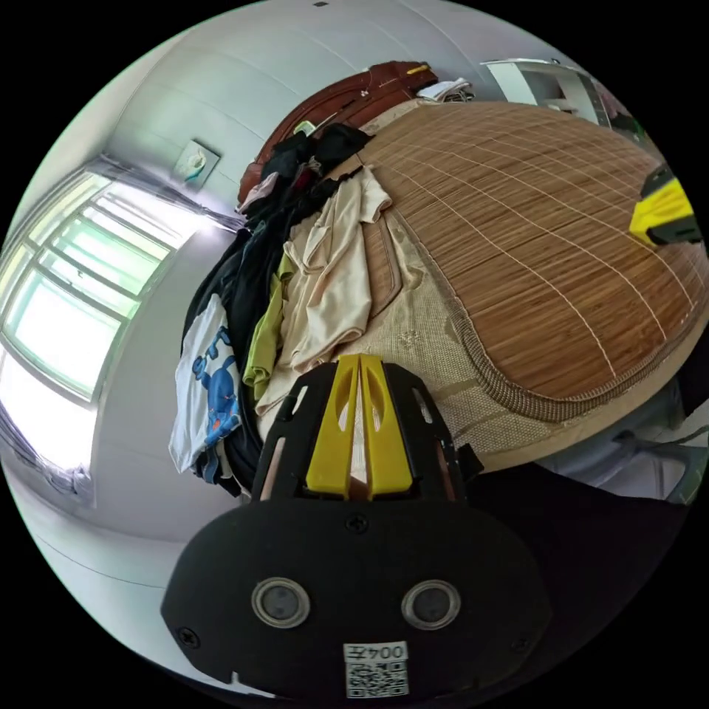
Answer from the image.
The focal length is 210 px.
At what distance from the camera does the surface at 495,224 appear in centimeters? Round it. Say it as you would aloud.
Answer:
Twenty-nine centimetres.
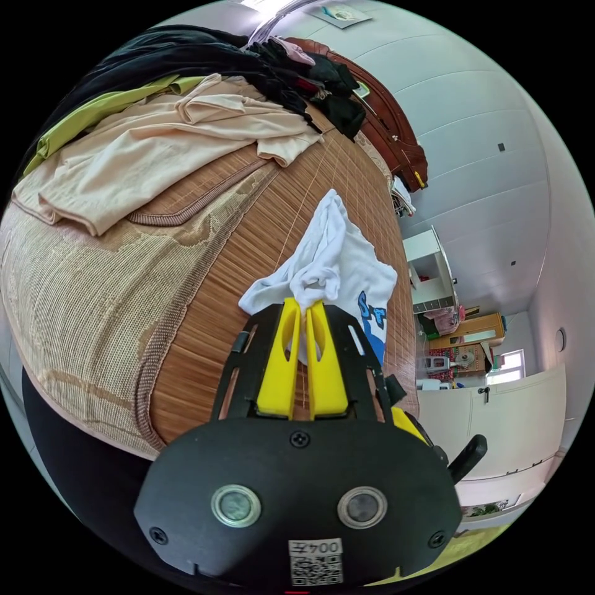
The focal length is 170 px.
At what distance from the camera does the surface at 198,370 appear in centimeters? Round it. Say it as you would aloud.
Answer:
Nineteen centimetres.
